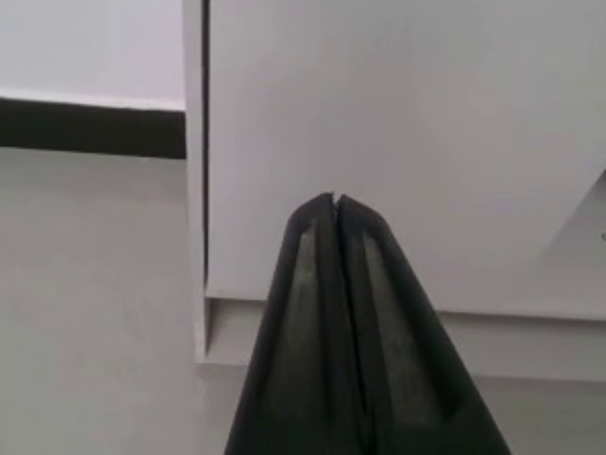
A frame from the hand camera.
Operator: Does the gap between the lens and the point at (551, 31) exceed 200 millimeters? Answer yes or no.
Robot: Yes
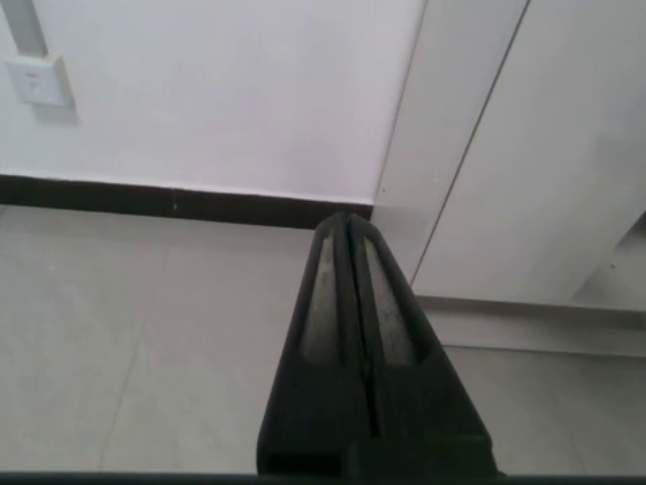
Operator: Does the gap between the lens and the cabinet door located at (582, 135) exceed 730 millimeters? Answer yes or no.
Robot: No
